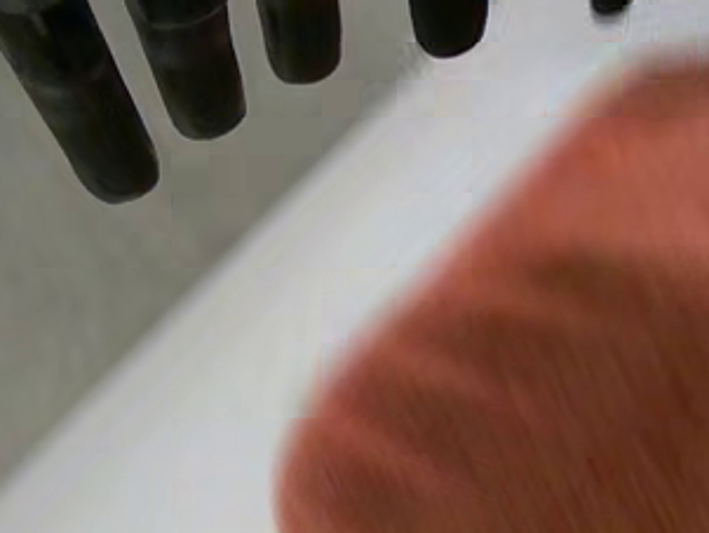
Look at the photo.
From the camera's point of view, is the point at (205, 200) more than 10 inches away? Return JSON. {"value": true}
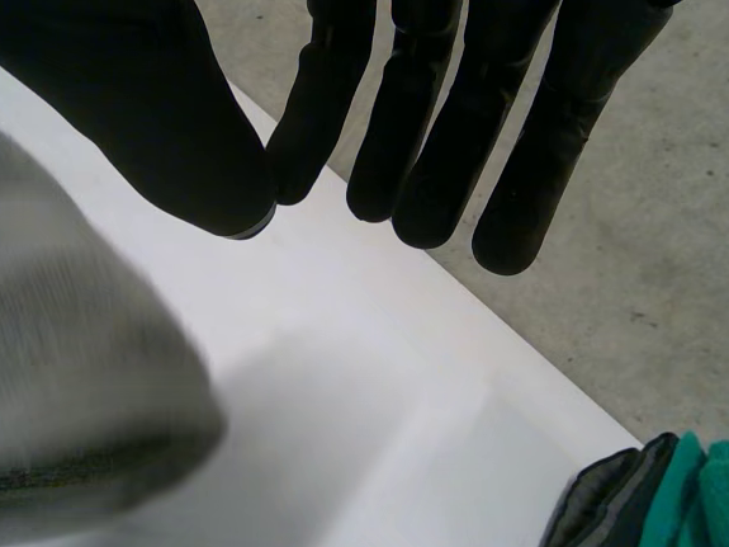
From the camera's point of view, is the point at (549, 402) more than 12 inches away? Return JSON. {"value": true}
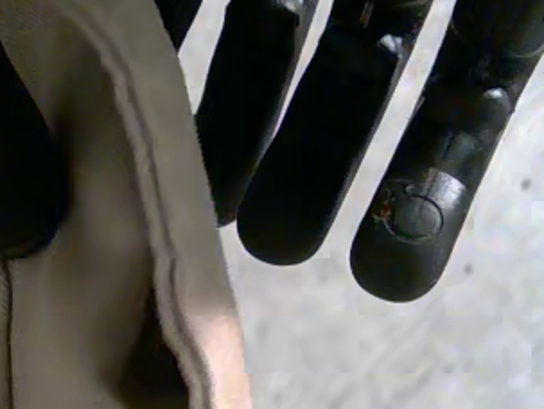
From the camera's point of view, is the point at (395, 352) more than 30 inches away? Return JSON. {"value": false}
